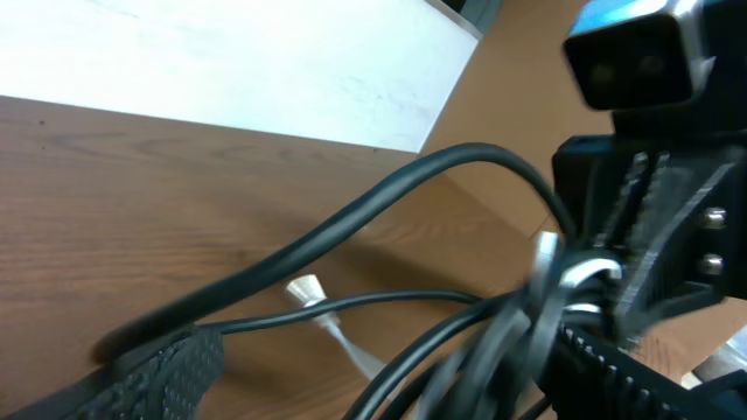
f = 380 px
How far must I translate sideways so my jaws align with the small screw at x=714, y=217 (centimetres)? 13 centimetres right or so.
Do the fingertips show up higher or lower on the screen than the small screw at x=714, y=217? The fingertips are lower in the image.
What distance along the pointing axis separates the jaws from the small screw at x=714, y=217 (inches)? Roughly 2 inches ahead of the tips.
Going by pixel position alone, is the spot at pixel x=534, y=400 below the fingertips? Yes.
